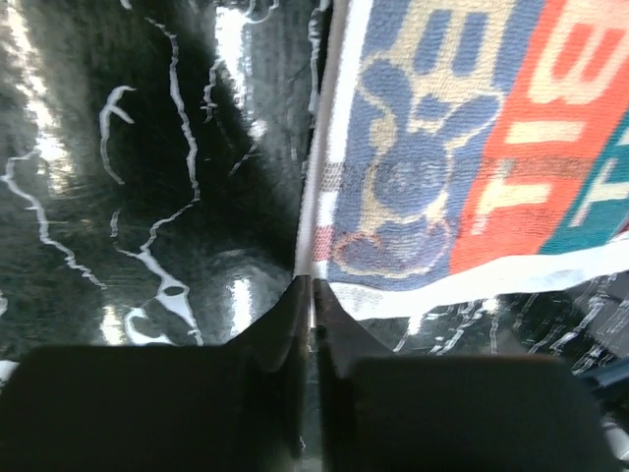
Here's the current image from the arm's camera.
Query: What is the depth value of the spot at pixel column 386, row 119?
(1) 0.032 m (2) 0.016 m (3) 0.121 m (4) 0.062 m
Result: (3)
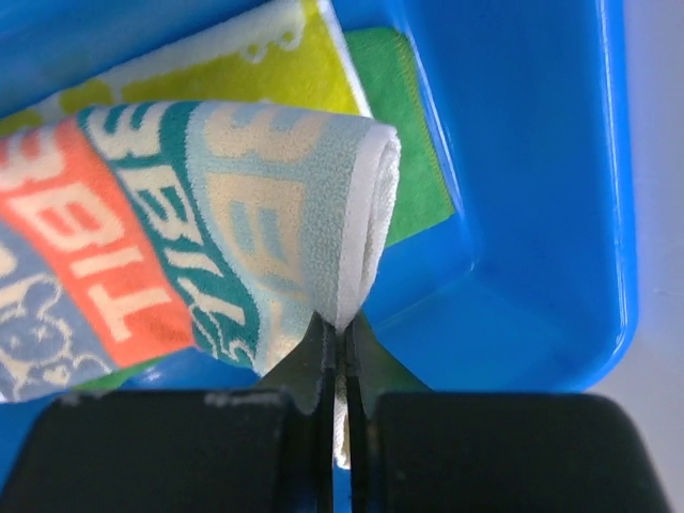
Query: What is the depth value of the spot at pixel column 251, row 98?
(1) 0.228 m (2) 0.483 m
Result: (1)
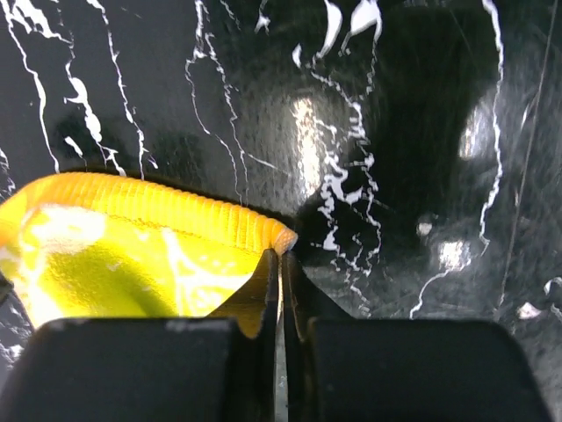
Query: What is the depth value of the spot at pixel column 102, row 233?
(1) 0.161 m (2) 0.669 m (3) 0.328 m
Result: (1)
